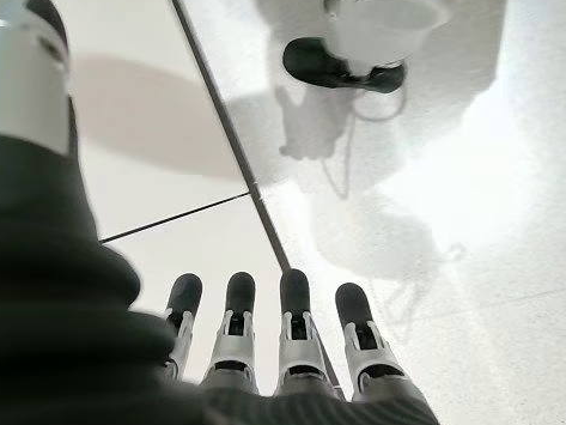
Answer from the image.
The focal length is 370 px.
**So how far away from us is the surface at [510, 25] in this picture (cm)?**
53.2 cm.

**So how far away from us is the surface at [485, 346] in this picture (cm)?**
62.8 cm.

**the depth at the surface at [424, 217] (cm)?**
60.5 cm.

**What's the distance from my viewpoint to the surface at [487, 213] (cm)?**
58.4 cm.

